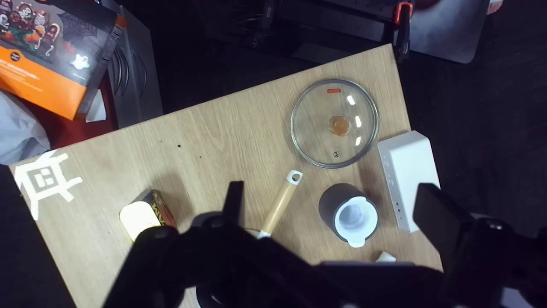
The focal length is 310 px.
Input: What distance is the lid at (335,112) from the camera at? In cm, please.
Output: Somewhere near 61.3 cm.
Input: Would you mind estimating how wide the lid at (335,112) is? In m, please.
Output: About 0.171 m across.
